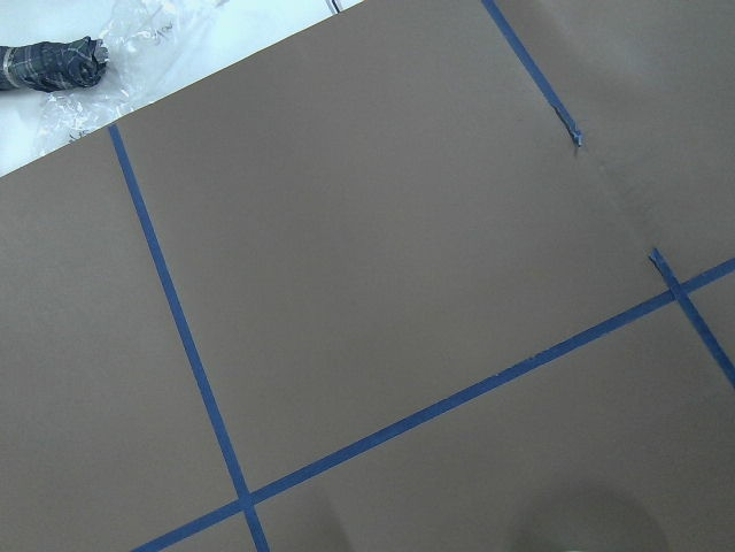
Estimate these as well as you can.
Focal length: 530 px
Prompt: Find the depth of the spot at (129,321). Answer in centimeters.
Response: 49.5 cm.

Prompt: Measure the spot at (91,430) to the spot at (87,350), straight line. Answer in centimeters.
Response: 7.3 cm.

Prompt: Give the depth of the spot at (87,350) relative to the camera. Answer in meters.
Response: 0.493 m.

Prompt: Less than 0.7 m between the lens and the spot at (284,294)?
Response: Yes.

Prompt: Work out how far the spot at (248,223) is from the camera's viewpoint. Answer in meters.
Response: 0.506 m.

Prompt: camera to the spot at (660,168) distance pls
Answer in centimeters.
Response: 47.2 cm.

